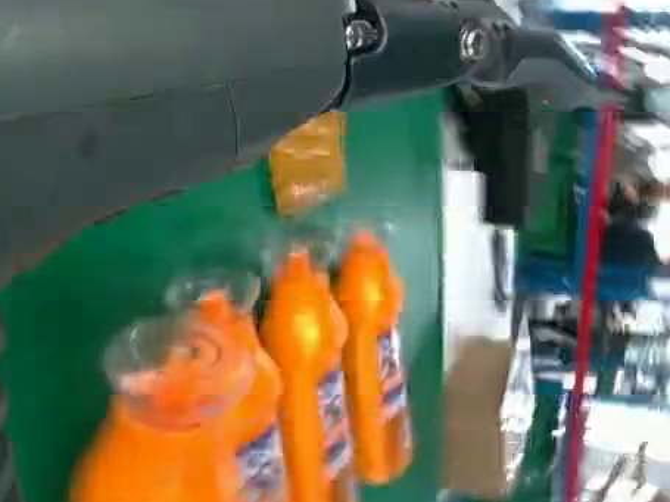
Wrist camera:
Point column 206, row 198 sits 0.44 m from the camera.
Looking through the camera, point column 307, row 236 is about 0.54 m away.
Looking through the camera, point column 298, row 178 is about 0.52 m away.
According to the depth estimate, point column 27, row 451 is 0.35 m from the camera.
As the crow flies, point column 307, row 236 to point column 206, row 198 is 0.12 m.
